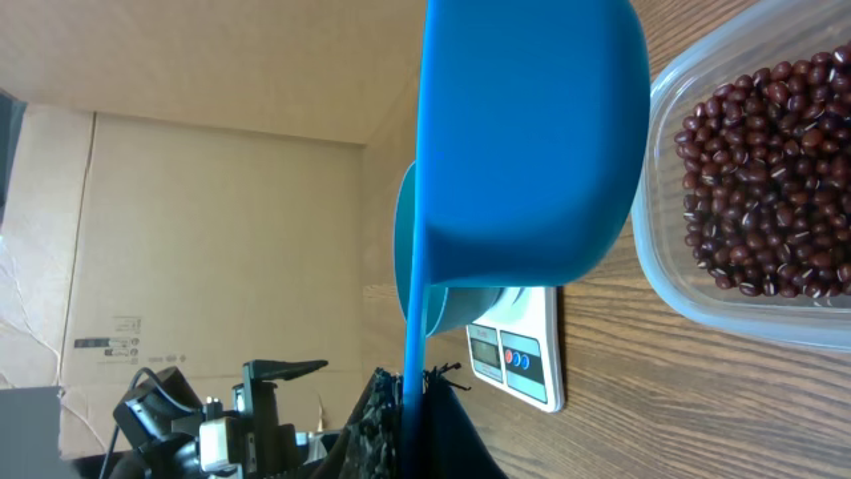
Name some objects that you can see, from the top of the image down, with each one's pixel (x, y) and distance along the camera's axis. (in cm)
1. clear plastic container: [767, 33]; 15.6 cm
2. cardboard box: [129, 244]; 101.1 cm
3. white digital kitchen scale: [515, 346]; 39.7 cm

